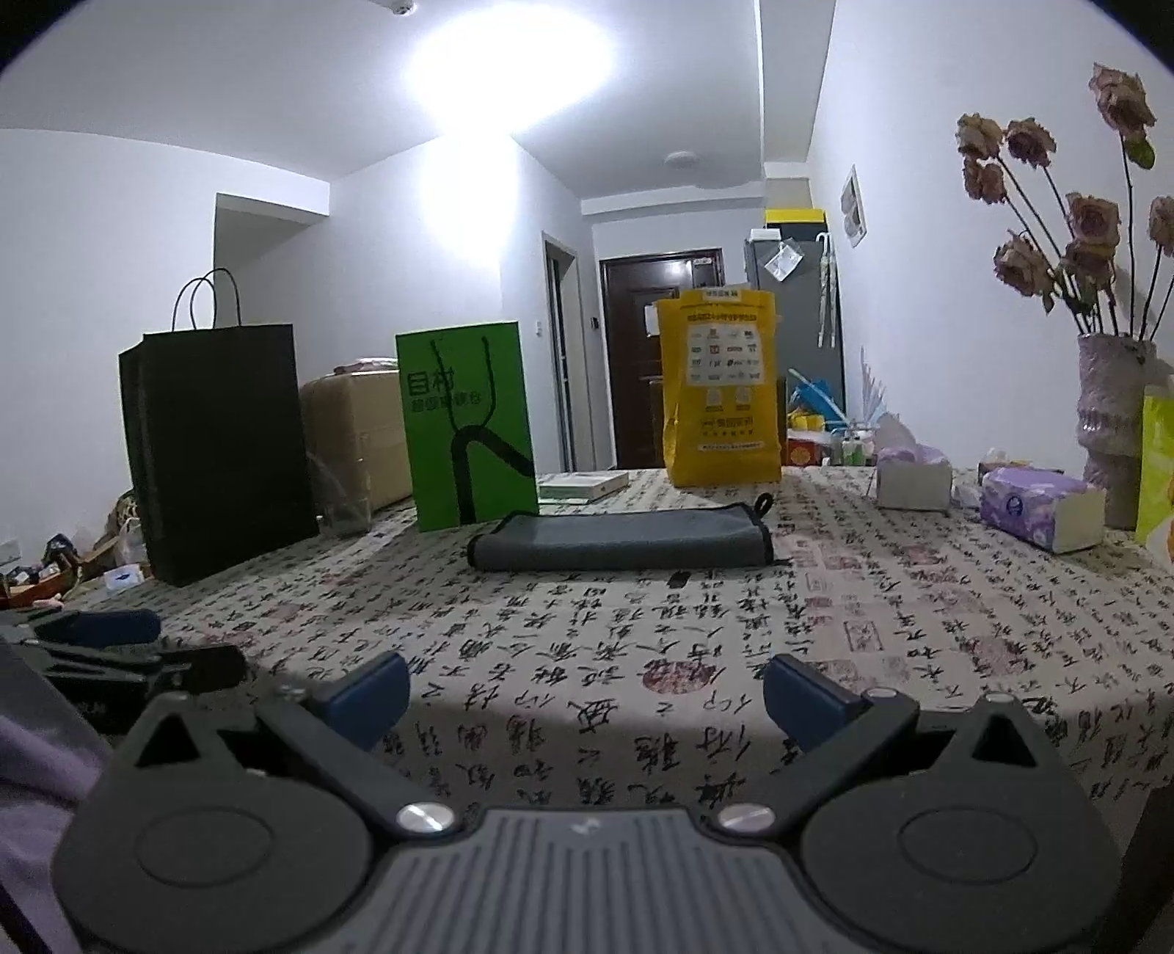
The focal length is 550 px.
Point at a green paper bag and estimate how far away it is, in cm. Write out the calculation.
Position in the image: (462, 385)
Opposite edges: (406, 432), (527, 418)
Size in pixels = √((527 - 406)² + (432 - 418)²) = 122 px
Physical size ≈ 16.8 cm
Distance = focal length · physical size / size in pixels = 550 · 16.8 / 122 = 75.7 cm
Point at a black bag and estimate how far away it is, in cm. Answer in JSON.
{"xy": [210, 402], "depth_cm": 57.4}
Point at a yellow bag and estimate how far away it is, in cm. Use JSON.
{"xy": [715, 332], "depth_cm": 76.2}
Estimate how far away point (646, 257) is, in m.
4.723
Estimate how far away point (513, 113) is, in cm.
269.0
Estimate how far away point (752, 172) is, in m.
3.818
